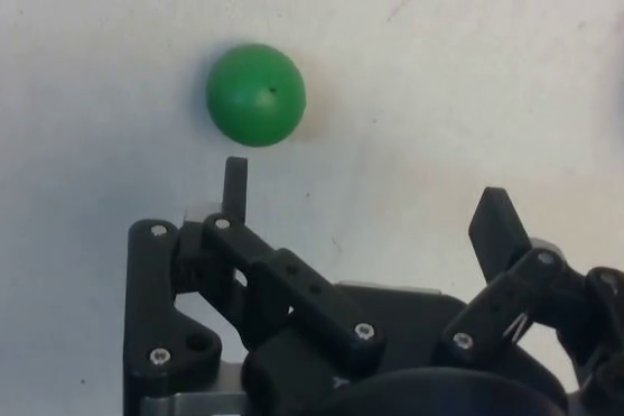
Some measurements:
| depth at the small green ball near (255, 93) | 282 millimetres |
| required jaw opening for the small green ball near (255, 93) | 42 millimetres |
